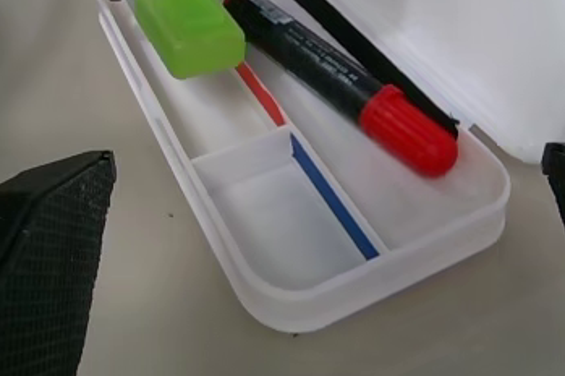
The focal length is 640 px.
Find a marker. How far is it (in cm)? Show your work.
Pixel: (381, 111)
Edges: (325, 100), (355, 61)
Apparent size = √((355 - 325)² + (100 - 61)²) = 49 px
Real size ≈ 1.7 cm
Depth = focal length × real size / apparent size = 640 × 1.7 / 49 = 22.2 cm
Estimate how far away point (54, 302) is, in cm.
7.5
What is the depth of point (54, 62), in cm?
26.5
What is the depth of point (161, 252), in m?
0.191
